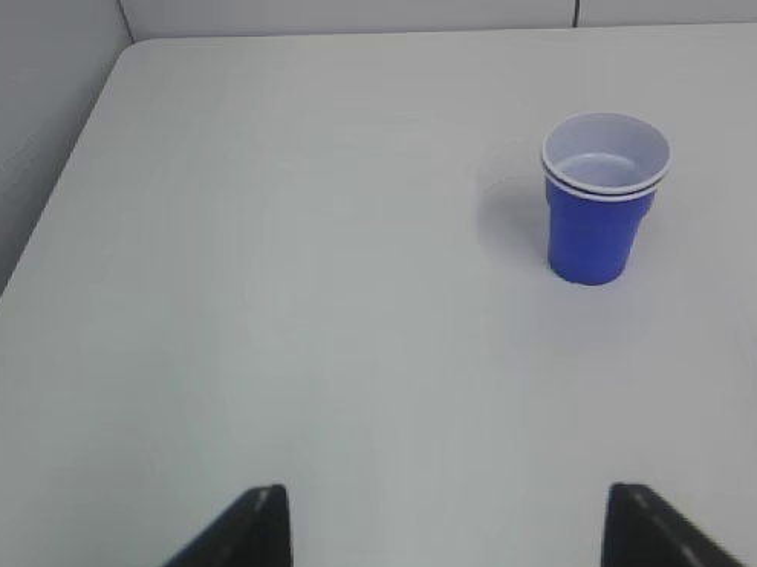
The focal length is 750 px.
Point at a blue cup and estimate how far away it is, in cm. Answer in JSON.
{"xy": [606, 161], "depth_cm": 45.9}
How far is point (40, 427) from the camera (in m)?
0.419
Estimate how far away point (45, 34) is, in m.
0.571
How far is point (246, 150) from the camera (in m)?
0.574
